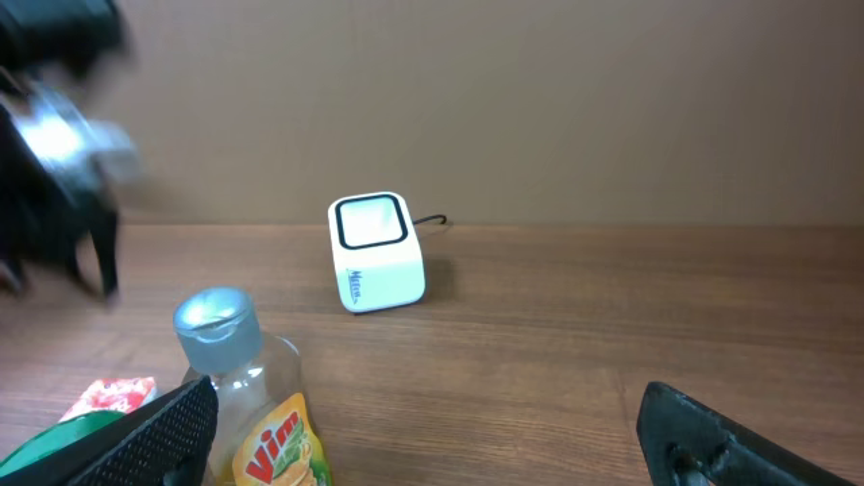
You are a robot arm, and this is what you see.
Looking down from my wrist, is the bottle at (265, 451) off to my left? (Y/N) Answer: Y
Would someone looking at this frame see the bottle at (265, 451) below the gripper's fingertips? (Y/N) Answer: Y
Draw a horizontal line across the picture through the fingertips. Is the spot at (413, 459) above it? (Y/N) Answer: N
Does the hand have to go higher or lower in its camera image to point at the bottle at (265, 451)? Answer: down
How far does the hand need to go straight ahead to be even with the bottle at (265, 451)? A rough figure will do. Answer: 6 centimetres
